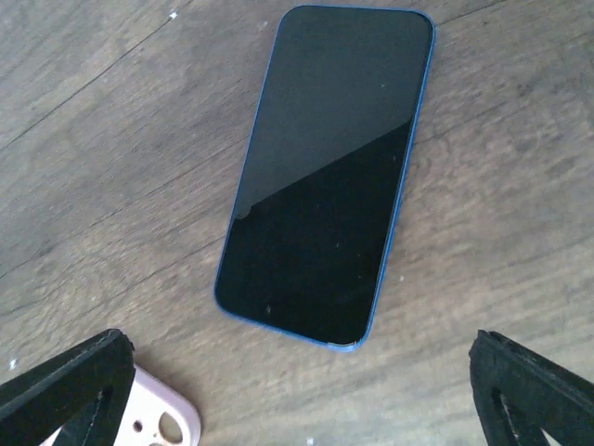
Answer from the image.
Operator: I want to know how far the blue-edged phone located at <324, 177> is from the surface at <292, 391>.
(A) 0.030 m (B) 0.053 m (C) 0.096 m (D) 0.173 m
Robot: (C)
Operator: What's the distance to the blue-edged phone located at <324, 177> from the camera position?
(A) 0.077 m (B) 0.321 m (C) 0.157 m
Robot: (C)
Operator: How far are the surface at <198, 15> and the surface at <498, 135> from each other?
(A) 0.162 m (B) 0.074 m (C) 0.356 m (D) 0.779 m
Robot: (A)
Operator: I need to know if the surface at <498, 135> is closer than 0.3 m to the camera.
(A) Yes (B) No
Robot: (A)
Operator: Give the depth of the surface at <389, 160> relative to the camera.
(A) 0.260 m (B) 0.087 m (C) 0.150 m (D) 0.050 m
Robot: (C)
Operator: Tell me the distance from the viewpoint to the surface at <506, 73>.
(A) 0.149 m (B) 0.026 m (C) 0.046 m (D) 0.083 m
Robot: (A)
